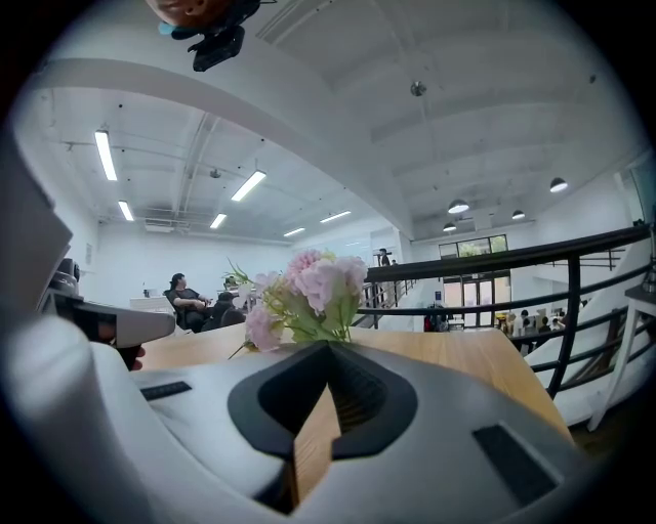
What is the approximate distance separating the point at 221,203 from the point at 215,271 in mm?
2496

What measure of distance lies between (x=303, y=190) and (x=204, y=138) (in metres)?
2.953

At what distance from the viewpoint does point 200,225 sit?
4.595m

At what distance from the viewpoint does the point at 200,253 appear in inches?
182.86

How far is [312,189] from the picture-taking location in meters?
4.355

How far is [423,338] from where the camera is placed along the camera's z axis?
457 millimetres

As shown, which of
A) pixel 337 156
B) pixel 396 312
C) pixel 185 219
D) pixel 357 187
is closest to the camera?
pixel 396 312

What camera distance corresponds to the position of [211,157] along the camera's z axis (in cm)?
230.6

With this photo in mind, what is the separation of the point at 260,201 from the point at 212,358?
200.13 inches

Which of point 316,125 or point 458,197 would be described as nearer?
point 316,125

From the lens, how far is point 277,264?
6.599 metres

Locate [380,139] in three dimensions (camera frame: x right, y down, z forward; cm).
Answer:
(107.5, -245.0, 253.4)

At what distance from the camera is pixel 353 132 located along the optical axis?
1883mm

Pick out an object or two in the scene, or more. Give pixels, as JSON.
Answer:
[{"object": "pink flowers", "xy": [308, 293]}]

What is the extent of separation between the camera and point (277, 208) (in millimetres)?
5226

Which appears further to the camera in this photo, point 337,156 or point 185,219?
point 185,219

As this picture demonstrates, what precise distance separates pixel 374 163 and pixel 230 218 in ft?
17.709

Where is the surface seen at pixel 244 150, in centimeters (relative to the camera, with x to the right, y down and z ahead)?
(-162.6, -218.6, 244.8)
